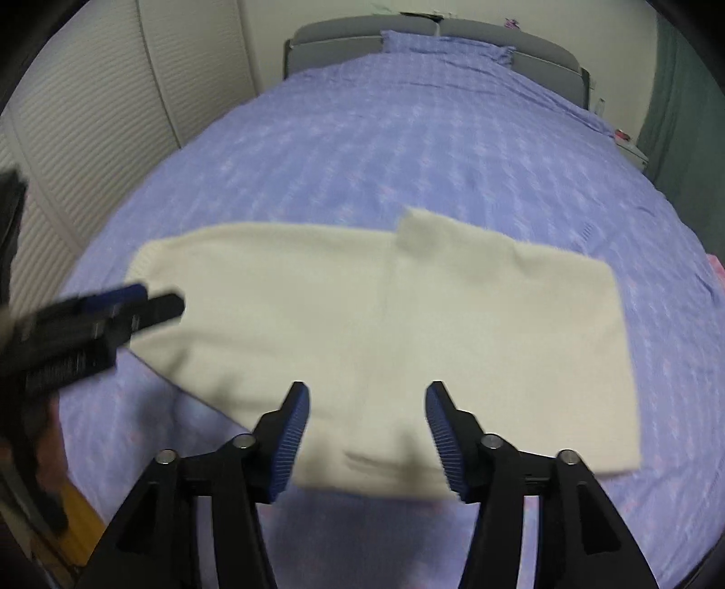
(1) How far is point column 237, row 202 from point column 495, row 534?
(1) 45.9 centimeters
(2) 92.3 centimeters
Solution: 1
(2) How far back from the lens is point column 551, row 105?
(1) 28.6 centimeters
(2) 46.1 centimeters
(3) 74.2 centimeters
Solution: 3
(3) How big is the depth gap between point column 516, row 126 and point column 495, row 534?
(1) 89.5 centimeters
(2) 47.0 centimeters
Solution: 2
(4) How far off is point column 237, row 202 from whoever took this picture?
(1) 37.3 centimeters
(2) 17.1 centimeters
Solution: 1
(5) Work out which of point column 161, row 335 and point column 495, row 224 is closer to the camera.
(1) point column 161, row 335
(2) point column 495, row 224
Solution: 1
(6) does point column 311, row 243 sit further than 42 centimeters away from the lens
(1) No
(2) Yes
Solution: 1
